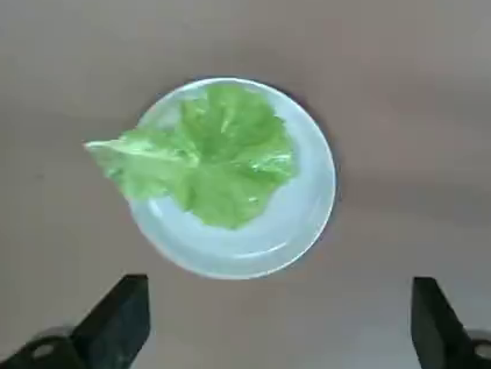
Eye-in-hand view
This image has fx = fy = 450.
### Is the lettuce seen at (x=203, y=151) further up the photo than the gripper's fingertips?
yes

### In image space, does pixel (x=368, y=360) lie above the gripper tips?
no

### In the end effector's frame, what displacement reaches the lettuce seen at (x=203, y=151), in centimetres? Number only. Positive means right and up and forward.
(-8.7, +0.7, +24.2)

